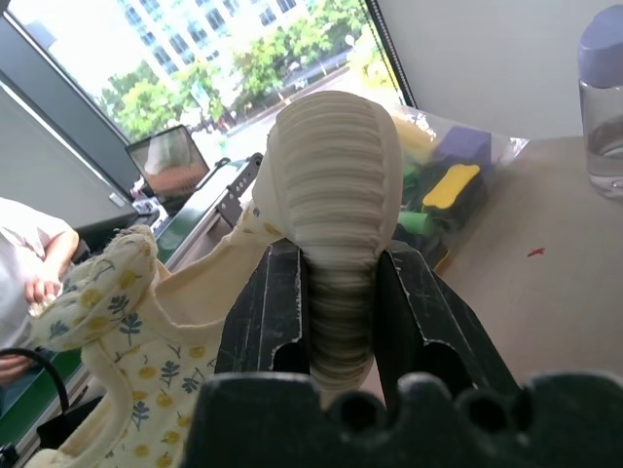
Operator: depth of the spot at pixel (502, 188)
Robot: 419mm
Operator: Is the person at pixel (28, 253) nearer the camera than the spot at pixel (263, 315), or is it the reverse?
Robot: the spot at pixel (263, 315)
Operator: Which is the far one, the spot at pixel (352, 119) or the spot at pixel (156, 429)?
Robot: the spot at pixel (156, 429)
